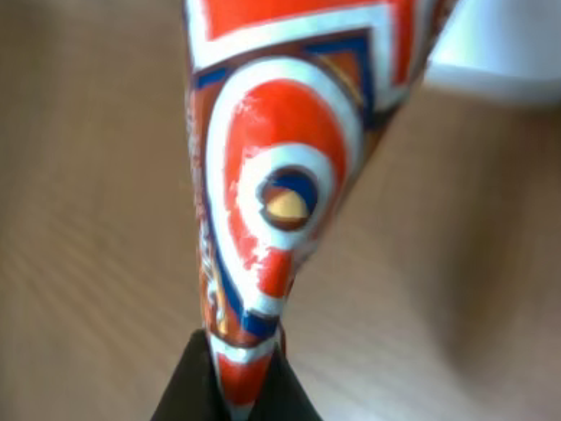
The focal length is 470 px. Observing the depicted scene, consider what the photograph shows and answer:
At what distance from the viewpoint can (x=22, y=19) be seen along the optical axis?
13.78 inches

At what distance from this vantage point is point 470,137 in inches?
7.22

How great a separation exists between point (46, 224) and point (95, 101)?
0.091 meters

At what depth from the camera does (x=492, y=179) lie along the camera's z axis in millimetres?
179

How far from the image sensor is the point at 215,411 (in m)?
0.070

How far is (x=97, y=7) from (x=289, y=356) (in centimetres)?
25.7

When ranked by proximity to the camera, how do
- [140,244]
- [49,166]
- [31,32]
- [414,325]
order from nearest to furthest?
[414,325]
[140,244]
[49,166]
[31,32]

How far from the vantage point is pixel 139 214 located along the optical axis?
10.35 inches

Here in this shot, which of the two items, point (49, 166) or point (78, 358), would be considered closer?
point (78, 358)

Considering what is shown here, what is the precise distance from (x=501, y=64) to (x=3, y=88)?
354mm

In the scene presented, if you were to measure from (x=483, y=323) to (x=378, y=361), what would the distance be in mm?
42

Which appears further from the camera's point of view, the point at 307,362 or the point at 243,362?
the point at 307,362

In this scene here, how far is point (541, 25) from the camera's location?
176mm

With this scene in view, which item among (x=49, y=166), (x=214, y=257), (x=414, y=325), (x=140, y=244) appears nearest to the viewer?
(x=214, y=257)

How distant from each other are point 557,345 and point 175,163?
7.30 inches

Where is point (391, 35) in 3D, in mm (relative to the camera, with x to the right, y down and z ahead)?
(12, -20, 53)

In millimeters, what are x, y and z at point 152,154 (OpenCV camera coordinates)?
(-74, -32, 262)

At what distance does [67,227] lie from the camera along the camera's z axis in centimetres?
29.4

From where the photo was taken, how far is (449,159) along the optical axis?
0.611 ft

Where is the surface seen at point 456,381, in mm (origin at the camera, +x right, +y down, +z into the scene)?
(62, 61, 179)

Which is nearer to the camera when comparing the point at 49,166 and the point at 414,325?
the point at 414,325

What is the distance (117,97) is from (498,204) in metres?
0.219

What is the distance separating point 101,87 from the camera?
29.1 cm
